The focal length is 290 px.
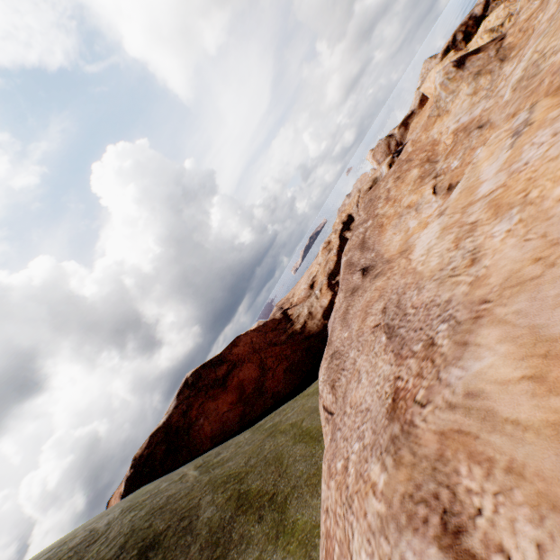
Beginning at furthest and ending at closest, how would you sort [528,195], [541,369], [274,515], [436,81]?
[436,81], [274,515], [528,195], [541,369]

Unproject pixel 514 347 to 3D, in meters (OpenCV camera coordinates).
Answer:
(3.91, 1.12, 4.82)

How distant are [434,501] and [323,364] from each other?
32.3 ft

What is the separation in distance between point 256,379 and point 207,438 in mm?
6236

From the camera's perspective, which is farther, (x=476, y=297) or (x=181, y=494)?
(x=181, y=494)

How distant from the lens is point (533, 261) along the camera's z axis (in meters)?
5.76

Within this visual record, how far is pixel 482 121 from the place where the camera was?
645 inches

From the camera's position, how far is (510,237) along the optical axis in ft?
22.3

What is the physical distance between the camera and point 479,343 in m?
5.46

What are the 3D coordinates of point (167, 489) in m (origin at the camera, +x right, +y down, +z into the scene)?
(-5.87, 10.98, 15.12)

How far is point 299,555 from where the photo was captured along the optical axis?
25.0 feet

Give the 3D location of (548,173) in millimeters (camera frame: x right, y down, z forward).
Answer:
(6365, -2525, 6842)

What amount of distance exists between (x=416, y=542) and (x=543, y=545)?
1.52 m

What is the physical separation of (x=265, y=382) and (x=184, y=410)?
283 inches

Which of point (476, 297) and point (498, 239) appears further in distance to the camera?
point (498, 239)

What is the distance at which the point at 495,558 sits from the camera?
3.14 meters

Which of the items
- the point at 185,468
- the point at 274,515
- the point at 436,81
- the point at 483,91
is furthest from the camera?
the point at 436,81

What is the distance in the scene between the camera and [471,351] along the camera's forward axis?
18.0 ft

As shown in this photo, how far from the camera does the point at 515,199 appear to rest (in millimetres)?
7424

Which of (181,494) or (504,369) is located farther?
(181,494)

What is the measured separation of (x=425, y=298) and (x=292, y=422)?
10013 millimetres

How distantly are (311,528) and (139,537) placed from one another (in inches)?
329

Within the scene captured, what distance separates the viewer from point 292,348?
28092 millimetres
